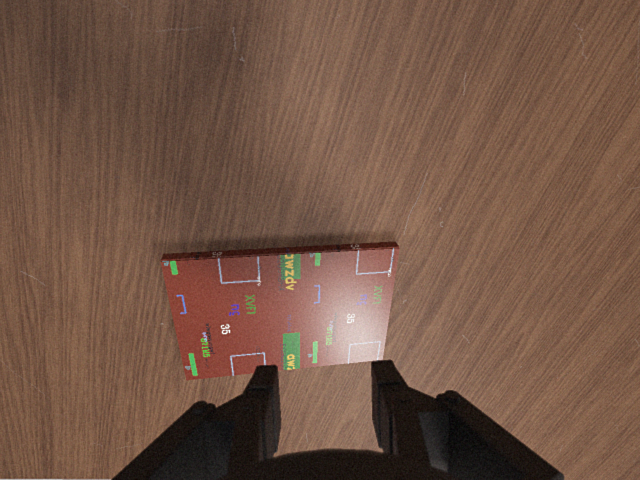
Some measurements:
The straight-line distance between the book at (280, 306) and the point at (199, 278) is 65 mm.
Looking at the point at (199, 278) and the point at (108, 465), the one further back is the point at (108, 465).
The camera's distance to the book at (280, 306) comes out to 273 mm.
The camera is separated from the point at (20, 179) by 210 mm.
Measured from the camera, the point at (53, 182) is 214 mm away.
